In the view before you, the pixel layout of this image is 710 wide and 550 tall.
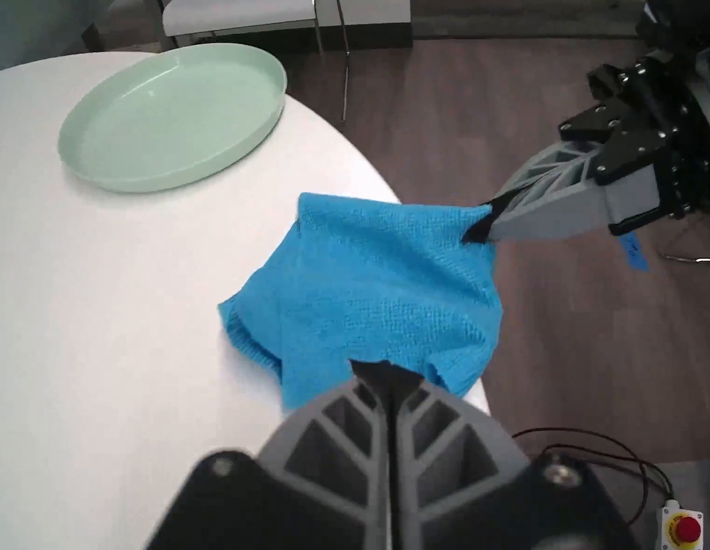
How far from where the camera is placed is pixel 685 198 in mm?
181

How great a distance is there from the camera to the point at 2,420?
0.741 feet

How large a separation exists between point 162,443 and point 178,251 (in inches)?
4.67

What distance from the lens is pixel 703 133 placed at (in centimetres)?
15.8

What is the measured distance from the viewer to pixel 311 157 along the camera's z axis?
1.062 ft

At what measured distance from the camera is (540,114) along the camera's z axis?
1.532m

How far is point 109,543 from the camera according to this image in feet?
0.611

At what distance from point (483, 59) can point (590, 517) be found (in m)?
2.016

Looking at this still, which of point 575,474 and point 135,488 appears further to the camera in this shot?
point 135,488

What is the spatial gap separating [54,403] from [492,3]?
2488mm

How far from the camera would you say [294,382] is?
0.209 metres

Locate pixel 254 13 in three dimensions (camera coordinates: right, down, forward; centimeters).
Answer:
(-29.0, -73.4, 122.6)

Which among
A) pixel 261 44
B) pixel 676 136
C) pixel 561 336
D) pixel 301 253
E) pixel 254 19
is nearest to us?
pixel 676 136

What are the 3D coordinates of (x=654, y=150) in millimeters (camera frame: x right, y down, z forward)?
(120, -50, 165)

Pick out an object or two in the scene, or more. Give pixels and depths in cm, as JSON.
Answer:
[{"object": "emergency-stop box", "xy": [681, 529], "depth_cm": 61.1}]

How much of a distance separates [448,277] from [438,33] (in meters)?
2.042

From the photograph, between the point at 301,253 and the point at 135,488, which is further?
the point at 301,253

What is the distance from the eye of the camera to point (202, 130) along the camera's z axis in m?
0.356
